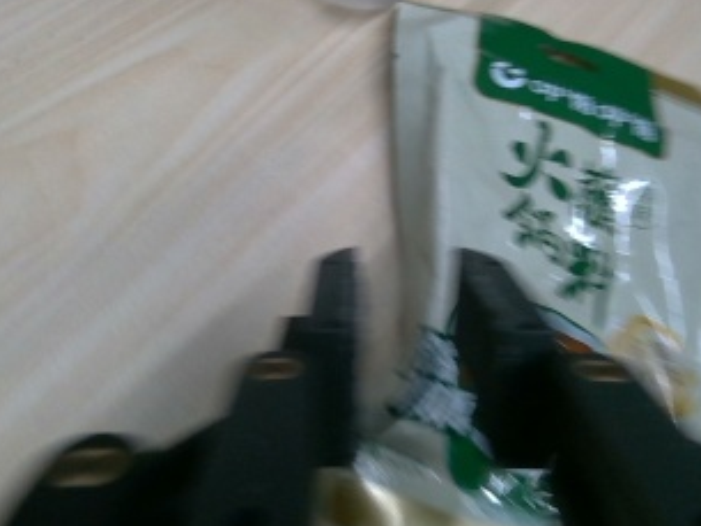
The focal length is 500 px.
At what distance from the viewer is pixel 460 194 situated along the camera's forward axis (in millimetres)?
150

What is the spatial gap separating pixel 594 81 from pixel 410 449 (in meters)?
0.143

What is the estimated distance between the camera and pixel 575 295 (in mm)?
150

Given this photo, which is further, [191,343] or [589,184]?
[589,184]

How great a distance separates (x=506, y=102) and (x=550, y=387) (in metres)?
0.119

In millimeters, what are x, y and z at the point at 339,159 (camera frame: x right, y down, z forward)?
(-4, -33, 160)

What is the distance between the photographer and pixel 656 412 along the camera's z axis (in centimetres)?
6.1

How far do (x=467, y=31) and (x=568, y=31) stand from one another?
51 mm

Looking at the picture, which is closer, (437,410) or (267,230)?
(437,410)

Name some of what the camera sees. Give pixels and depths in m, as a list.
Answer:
- packet (566, 214): 0.155 m

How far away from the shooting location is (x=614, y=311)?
152 millimetres

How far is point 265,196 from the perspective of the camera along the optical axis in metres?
0.152

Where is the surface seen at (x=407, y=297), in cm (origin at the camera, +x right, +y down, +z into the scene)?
(1.7, 1.0, 14.6)

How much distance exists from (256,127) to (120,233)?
53mm

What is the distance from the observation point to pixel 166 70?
16.4 centimetres

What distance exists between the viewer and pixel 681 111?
0.181 meters

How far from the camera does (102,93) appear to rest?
158 mm

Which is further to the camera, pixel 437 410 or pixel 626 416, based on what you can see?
pixel 437 410
